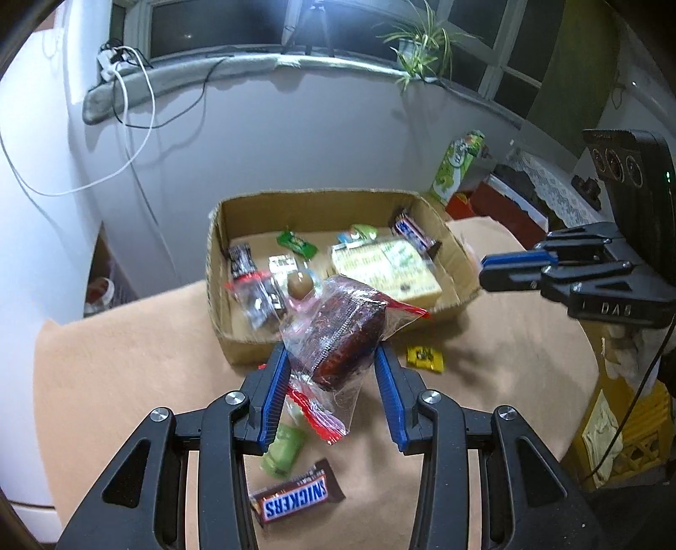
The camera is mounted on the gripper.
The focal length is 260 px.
straight-line distance the flat pale packet @ 384,270 to the cardboard box @ 236,350 = 156 millimeters
camera-to-green carton @ 458,164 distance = 775 millimeters
far object the dark cake @ 345,335 vs the flat pale packet @ 384,270 = the flat pale packet
distance camera to the cardboard box @ 236,350 = 178 millimeters
the yellow candy @ 425,358 z-depth = 239 millimeters
the surface at 352,471 z-depth = 170 millimeters
depth diff the surface at 142,220 - the green candy @ 282,448 = 344 millimeters
lens-to-surface at 174,408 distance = 172 millimeters
